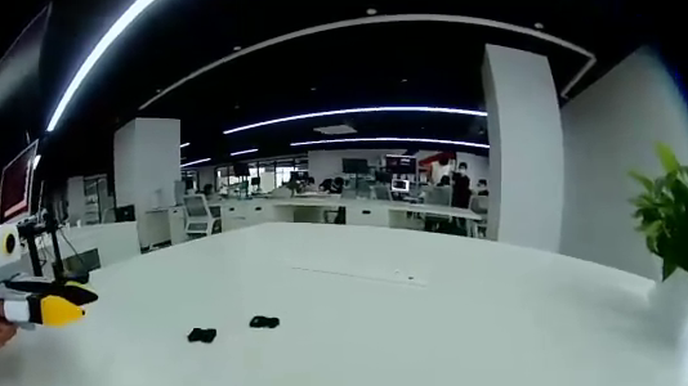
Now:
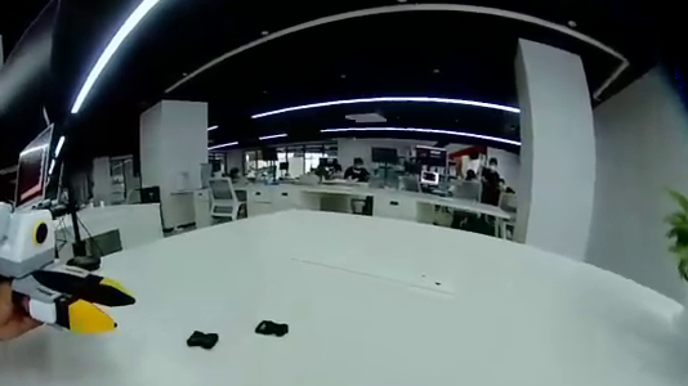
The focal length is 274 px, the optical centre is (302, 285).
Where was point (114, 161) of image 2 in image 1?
[87, 180]
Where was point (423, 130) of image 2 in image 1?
[392, 139]
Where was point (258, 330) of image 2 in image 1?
[251, 323]
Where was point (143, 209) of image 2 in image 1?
[119, 227]
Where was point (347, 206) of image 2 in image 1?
[320, 217]
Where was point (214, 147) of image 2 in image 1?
[187, 164]
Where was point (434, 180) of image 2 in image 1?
[405, 188]
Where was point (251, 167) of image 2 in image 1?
[223, 184]
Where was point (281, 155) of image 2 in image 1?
[252, 170]
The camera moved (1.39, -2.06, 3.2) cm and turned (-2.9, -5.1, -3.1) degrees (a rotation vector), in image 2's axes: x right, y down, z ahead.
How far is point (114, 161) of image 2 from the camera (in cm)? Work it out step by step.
Match in image 1: (87, 180)
Lens distortion: too large to triangulate
Depth by eye ≈ 426.2 cm
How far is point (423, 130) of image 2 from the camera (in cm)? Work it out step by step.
Match in image 1: (392, 139)
Lens distortion: too large to triangulate
Depth by eye ≈ 414.8 cm
